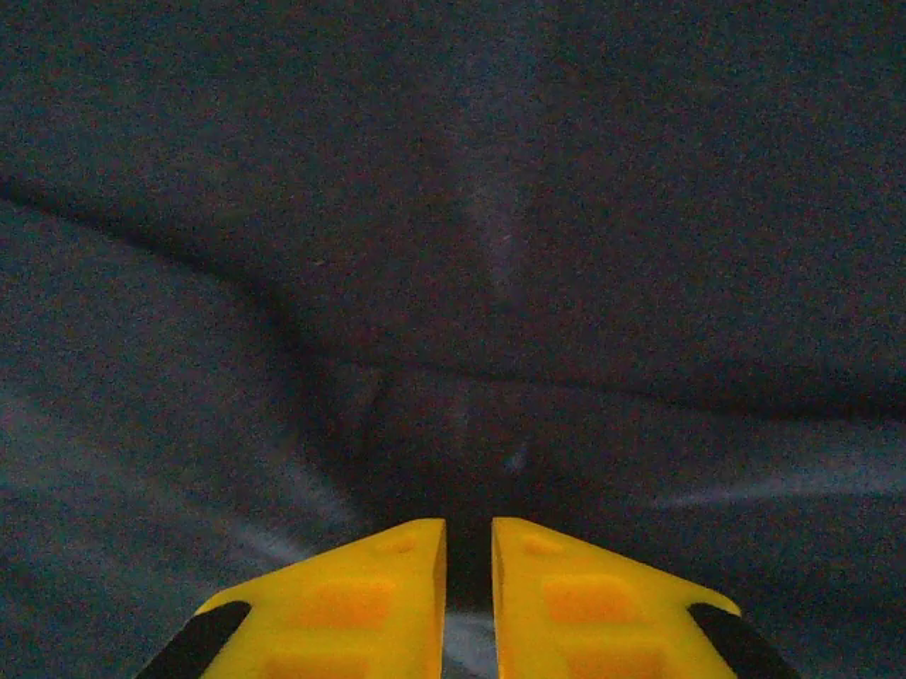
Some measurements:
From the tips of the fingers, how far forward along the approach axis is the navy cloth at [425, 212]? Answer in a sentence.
Only counting the approach direction, the navy cloth at [425, 212] is forward of the fingertip plane by 1.8 centimetres.
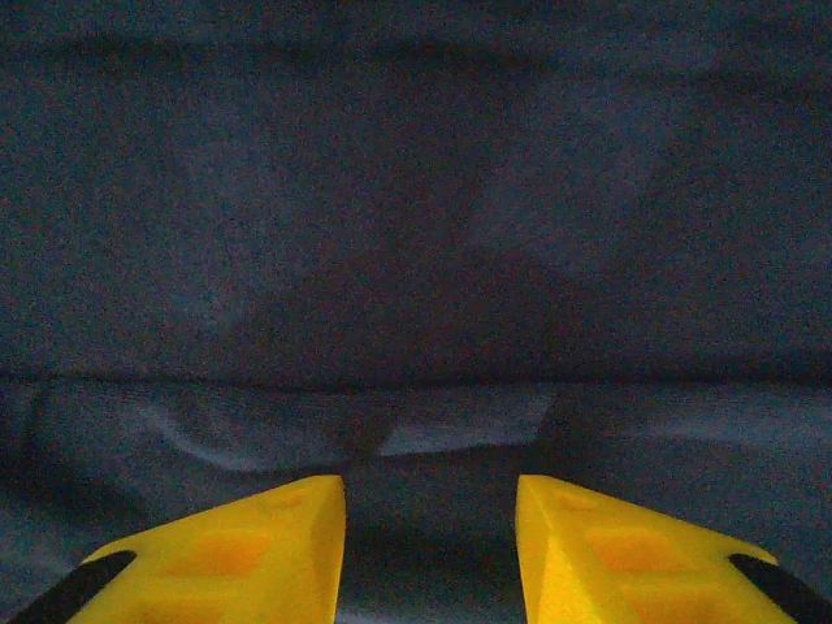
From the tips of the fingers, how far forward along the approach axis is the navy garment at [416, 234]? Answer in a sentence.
Only counting the approach direction, the navy garment at [416, 234] is forward of the fingertip plane by 1.7 centimetres.
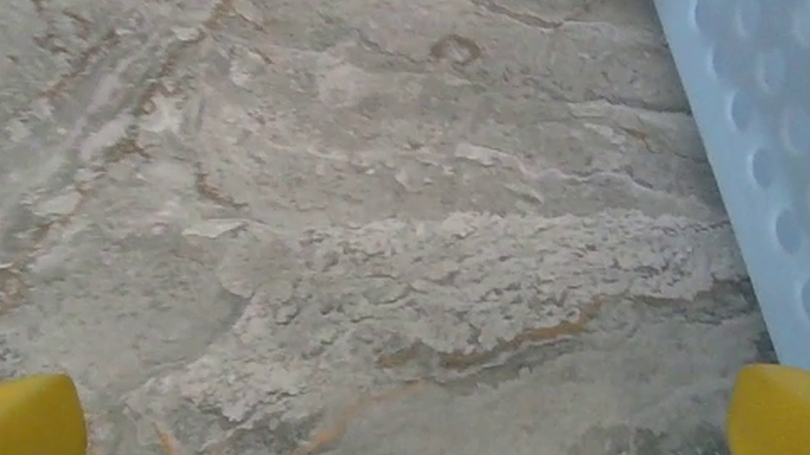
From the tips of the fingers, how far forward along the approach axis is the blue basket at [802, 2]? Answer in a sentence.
Only counting the approach direction, the blue basket at [802, 2] is forward of the fingertip plane by 5.3 centimetres.
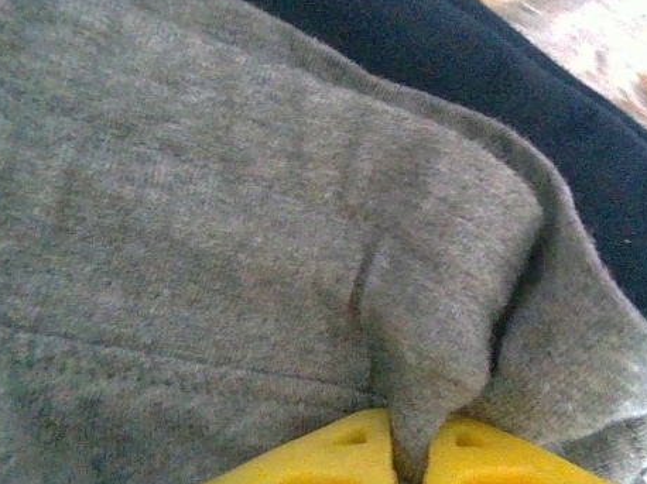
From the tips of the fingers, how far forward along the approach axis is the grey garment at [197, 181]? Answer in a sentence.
Only counting the approach direction, the grey garment at [197, 181] is forward of the fingertip plane by 1.9 centimetres.
